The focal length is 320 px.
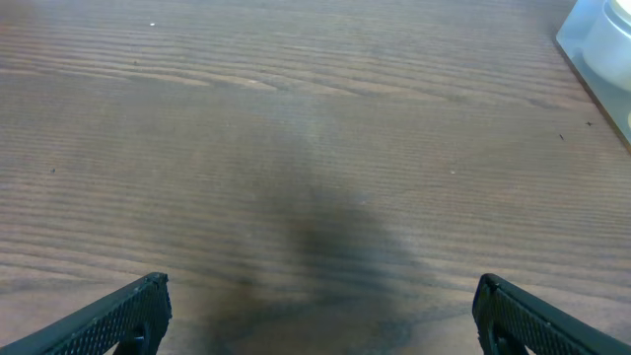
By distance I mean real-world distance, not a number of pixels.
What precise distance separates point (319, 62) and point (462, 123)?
0.149 meters

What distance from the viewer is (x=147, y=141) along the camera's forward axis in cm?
25.4

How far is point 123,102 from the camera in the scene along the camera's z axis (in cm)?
27.8

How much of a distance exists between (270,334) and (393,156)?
6.22 inches

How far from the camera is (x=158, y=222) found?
215 millimetres

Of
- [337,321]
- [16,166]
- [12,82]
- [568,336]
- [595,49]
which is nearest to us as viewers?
[568,336]

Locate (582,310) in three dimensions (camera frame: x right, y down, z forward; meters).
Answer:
(0.164, 0.082, 0.196)

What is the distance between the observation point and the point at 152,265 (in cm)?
19.9

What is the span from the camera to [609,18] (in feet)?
0.964

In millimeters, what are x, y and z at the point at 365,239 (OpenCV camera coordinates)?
(32, 41, 216)

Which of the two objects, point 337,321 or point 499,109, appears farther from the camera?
point 499,109

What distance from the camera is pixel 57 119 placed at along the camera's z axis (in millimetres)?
263

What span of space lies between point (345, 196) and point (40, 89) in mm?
286

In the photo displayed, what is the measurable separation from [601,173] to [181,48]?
397 millimetres

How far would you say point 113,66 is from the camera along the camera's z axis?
0.996 feet

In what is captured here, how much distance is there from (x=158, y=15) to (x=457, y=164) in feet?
1.159

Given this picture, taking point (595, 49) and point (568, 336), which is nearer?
point (568, 336)

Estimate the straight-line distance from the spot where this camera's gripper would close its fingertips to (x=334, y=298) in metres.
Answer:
0.106

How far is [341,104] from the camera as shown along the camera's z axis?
0.288 m

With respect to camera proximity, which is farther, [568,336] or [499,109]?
[499,109]

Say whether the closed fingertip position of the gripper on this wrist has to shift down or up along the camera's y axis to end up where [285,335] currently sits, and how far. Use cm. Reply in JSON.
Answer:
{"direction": "down", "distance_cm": 5.5}

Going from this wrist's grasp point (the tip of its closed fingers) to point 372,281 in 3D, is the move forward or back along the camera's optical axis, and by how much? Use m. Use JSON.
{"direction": "forward", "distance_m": 0.105}

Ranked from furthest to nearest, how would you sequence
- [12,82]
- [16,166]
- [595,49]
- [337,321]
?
[595,49], [12,82], [16,166], [337,321]

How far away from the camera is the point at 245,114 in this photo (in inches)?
10.85

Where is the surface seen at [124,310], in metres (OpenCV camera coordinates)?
(-0.047, 0.032, 0.078)

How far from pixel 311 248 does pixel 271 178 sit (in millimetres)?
62

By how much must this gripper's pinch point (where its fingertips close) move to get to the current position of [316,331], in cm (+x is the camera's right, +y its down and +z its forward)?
(0.0, 5.4, 8.7)
